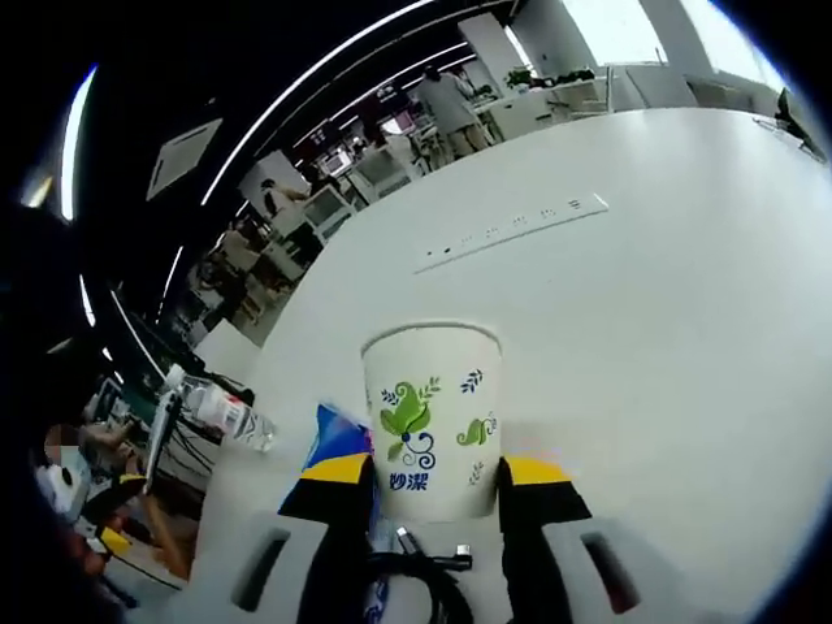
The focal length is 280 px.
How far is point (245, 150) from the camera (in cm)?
328.1
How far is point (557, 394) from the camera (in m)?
0.185
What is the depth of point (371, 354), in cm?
10.7
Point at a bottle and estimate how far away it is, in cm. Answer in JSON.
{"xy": [212, 406], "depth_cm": 25.8}
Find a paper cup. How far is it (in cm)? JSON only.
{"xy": [432, 373], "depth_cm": 9.5}
